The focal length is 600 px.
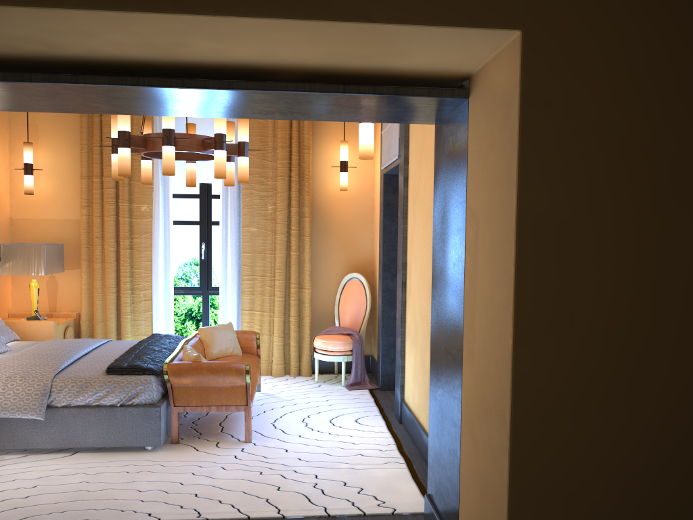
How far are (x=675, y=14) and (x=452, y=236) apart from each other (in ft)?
3.85

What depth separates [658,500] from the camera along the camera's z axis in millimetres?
2059

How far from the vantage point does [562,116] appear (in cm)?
195

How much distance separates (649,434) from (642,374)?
0.21m

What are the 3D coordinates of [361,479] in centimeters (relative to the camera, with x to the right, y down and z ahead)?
(10, 130, 378)

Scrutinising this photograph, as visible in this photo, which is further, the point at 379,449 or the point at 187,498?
the point at 379,449

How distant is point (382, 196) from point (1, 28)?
4.25 meters

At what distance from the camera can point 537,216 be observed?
196 centimetres

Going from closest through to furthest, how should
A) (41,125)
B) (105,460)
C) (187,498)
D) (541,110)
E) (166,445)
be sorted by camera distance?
(541,110), (187,498), (105,460), (166,445), (41,125)

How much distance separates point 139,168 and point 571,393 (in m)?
5.42

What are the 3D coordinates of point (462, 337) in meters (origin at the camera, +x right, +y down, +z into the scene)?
(0.49, 0.27, 2.54)

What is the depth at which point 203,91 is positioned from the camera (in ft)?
7.87

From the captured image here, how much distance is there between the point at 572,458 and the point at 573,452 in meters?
0.02

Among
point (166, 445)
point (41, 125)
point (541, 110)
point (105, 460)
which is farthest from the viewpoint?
point (41, 125)

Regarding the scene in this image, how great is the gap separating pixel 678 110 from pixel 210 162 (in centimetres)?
549

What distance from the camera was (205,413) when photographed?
16.9 ft

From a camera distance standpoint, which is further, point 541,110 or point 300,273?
point 300,273

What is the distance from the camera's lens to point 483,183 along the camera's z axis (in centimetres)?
228

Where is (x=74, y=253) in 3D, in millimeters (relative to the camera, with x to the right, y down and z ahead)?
(-2924, -205, 6456)

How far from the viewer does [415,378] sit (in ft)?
14.8

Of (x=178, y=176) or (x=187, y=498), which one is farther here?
(x=178, y=176)

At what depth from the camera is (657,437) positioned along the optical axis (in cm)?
205

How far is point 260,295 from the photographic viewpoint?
653cm
